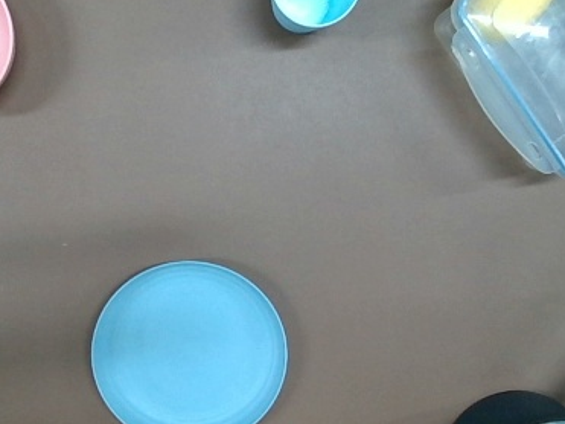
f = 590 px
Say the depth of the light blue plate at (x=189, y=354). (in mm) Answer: 607 mm.
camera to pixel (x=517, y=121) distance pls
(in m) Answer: 0.574 m.
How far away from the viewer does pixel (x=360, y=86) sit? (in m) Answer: 0.600 m.
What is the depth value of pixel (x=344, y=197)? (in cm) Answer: 61.0 cm.
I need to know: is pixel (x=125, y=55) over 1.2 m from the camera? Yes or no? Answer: No.
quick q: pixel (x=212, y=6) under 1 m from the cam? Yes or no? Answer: Yes.
